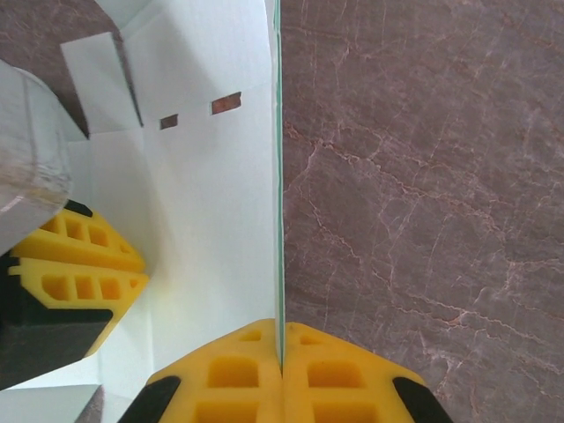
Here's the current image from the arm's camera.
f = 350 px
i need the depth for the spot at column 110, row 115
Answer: 0.19 meters
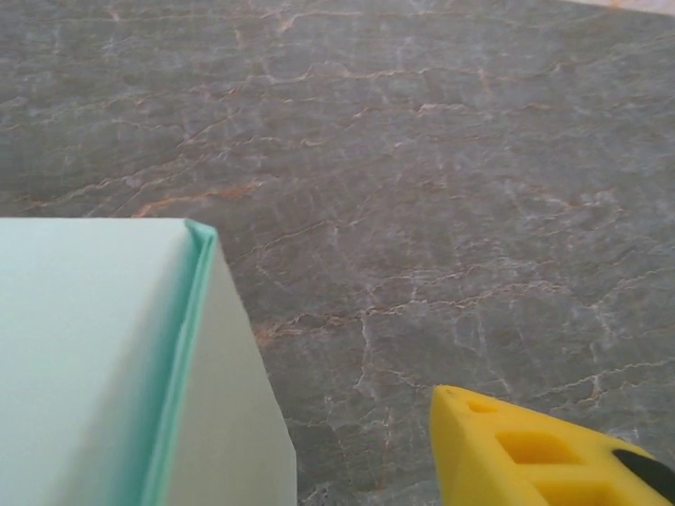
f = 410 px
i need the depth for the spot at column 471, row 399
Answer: 0.08 meters
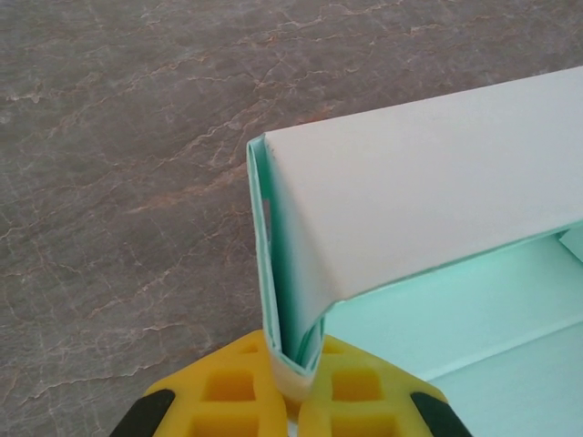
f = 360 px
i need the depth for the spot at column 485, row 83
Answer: 0.35 meters
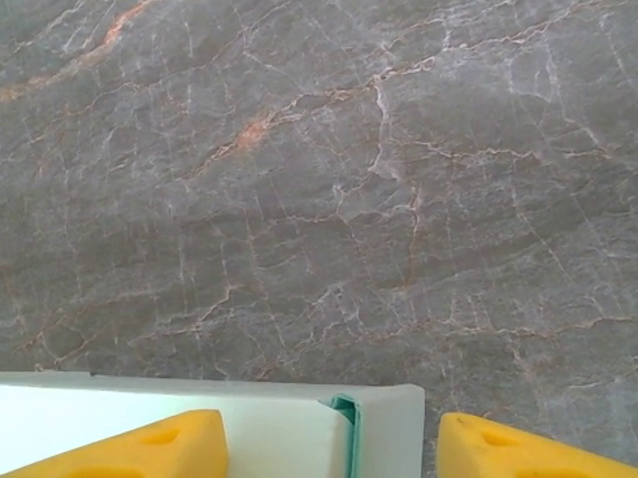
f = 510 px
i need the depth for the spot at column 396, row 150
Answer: 0.21 meters
